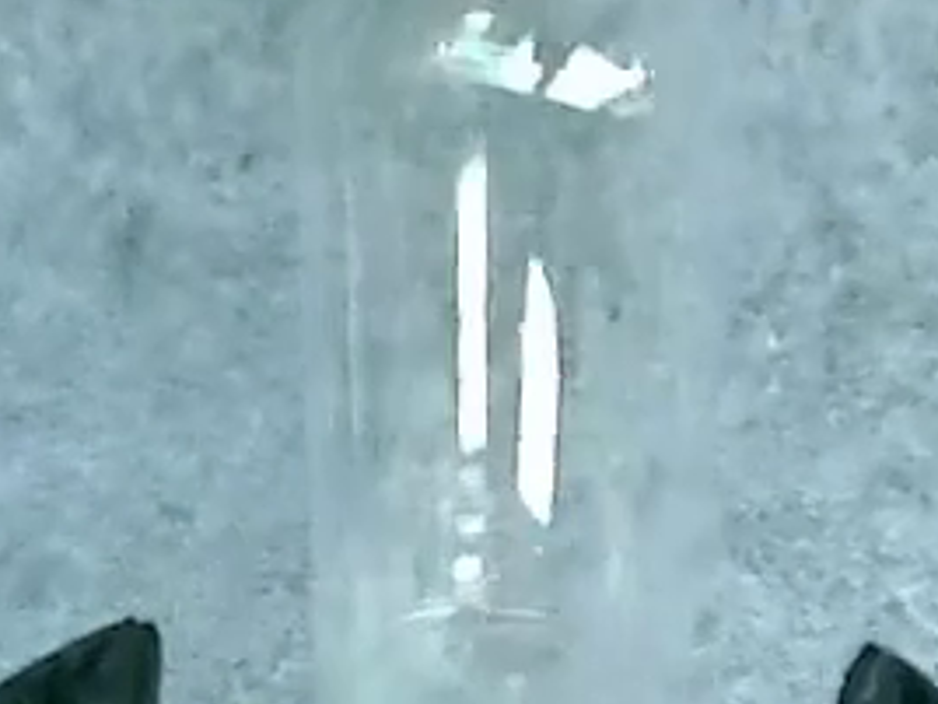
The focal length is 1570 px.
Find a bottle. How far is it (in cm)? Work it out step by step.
Position in the image: (498, 134)
Edge pixels: (306, 287), (701, 287)
Span in the image = 701 − 306 = 395 px
Physical span ≈ 4.4 cm
Distance from the camera = focal length × physical span ÷ span in the image = 1570 × 4.4 ÷ 395 = 17.5 cm
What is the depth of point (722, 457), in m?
0.185
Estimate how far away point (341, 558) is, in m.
0.200
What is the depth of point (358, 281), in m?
0.179
